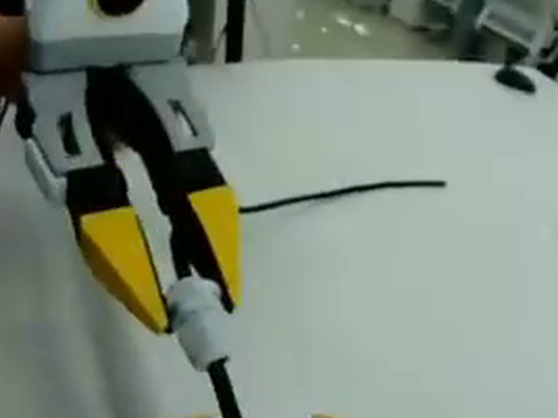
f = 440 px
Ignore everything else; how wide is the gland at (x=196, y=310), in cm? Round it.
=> Probably around 2 centimeters.
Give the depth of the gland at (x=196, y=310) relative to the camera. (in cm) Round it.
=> Looks like 15 centimeters.
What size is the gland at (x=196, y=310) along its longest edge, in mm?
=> Somewhere around 31 millimeters.
